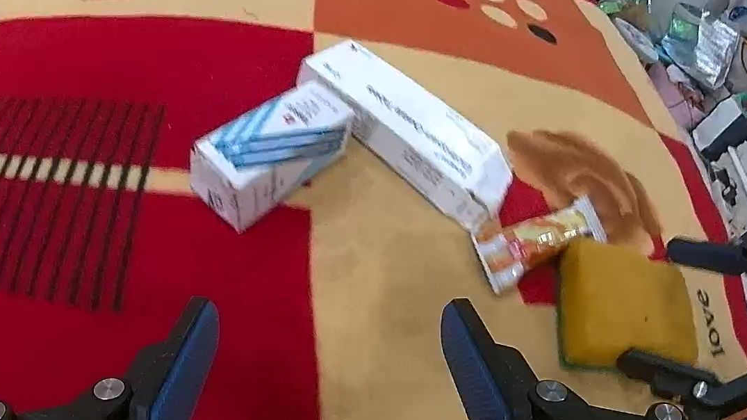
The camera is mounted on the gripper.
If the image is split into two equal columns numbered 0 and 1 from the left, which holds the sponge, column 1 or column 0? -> column 1
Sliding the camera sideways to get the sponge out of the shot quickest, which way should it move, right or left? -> left
